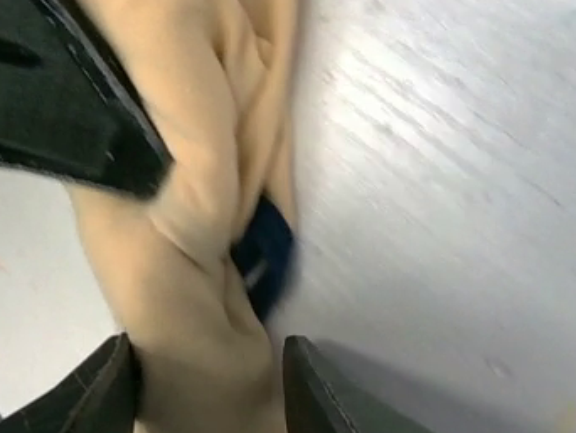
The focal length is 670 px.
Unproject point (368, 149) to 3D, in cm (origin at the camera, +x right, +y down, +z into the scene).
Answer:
(1.6, -1.4, 13.7)

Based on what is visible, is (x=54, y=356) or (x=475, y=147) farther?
(x=54, y=356)

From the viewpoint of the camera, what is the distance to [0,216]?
0.21 m

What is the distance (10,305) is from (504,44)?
17.7 cm

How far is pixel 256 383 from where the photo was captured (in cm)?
14.9

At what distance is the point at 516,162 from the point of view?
0.399ft

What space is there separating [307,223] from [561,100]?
5.6cm

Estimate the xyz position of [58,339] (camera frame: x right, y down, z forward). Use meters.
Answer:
(-0.074, 0.040, 0.207)

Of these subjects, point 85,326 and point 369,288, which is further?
point 85,326

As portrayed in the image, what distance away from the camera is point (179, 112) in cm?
12.4

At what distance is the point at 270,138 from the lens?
140mm

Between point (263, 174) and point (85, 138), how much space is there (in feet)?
0.13

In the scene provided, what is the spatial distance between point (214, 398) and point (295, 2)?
8.6cm

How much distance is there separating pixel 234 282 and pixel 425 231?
4.3 cm

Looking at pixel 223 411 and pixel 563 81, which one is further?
pixel 223 411

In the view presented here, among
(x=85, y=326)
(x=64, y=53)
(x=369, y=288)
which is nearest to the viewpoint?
(x=64, y=53)

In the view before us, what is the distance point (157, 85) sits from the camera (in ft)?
0.40

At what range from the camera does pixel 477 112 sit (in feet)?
0.41

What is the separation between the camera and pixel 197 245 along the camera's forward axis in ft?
0.45

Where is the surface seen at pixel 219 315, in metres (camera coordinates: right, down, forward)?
(-0.015, 0.022, 0.144)

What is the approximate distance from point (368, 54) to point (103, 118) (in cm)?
5.3

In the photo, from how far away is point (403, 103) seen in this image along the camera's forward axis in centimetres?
13.1

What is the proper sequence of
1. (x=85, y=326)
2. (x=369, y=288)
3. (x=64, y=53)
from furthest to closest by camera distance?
(x=85, y=326) > (x=369, y=288) > (x=64, y=53)
